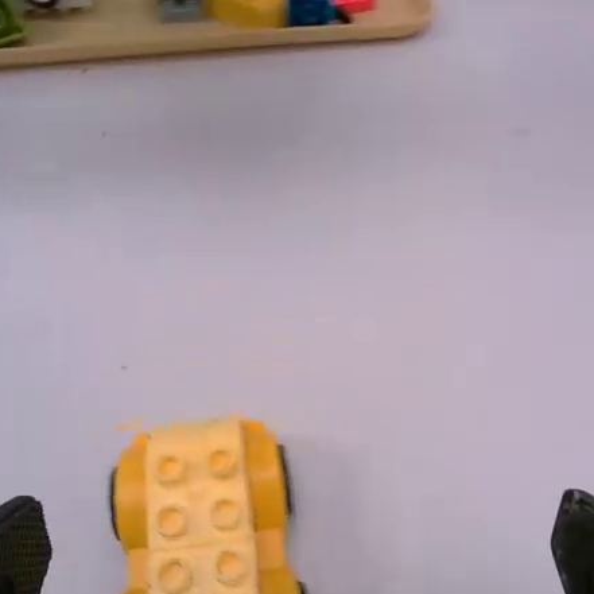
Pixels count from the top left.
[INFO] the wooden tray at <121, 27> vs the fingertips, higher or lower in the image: higher
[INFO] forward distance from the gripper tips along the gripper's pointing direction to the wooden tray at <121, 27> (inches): 15.0
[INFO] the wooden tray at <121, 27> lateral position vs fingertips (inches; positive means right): -5.2
